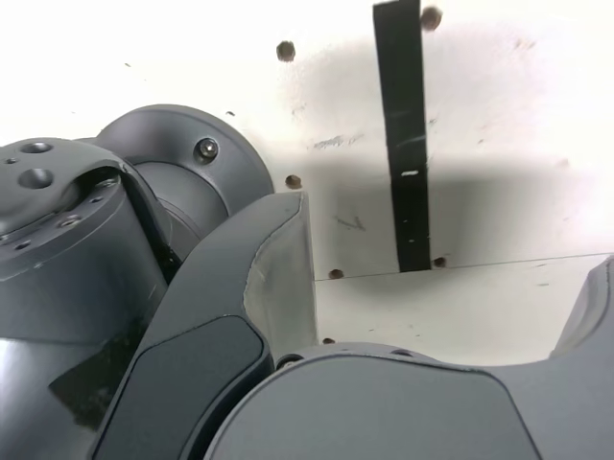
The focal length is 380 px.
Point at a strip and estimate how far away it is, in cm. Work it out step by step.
Pixel: (403, 125)
Edge pixels: (386, 137), (426, 134)
Apparent span = √((426 - 386)² + (137 - 134)²) = 40 px
Real span ≈ 2.0 cm
Depth = focal length × real span / apparent span = 380 × 2.0 / 40 = 19.0 cm
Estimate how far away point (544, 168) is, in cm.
19.2
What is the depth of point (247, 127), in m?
0.192
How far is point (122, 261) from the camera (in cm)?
10.8
